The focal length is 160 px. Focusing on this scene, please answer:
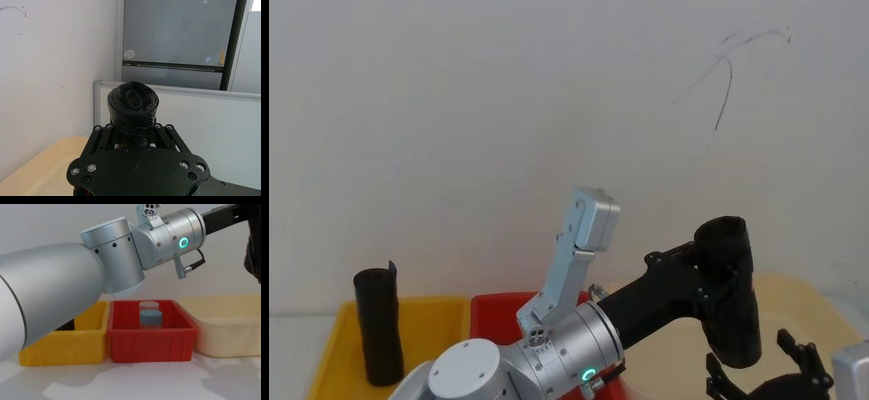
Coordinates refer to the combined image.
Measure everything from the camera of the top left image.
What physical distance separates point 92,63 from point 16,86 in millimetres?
360

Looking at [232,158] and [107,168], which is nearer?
[107,168]

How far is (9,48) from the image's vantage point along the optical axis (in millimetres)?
330

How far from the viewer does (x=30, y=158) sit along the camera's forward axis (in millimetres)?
458

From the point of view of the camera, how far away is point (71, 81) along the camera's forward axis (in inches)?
22.53

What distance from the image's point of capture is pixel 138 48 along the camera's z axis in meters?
1.111

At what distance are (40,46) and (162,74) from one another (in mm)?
879

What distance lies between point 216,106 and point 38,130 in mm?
668

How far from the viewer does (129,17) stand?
3.516ft

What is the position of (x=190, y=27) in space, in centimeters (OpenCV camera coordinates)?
(39.3, -45.8, 103.4)

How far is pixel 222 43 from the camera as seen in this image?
3.387ft

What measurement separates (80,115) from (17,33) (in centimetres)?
40.2

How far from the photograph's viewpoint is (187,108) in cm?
69.5

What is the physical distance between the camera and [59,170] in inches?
19.68

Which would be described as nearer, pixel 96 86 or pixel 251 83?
pixel 96 86

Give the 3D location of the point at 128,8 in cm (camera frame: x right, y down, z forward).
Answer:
(-1.2, -59.7, 106.0)

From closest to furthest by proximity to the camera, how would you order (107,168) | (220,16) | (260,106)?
1. (107,168)
2. (260,106)
3. (220,16)
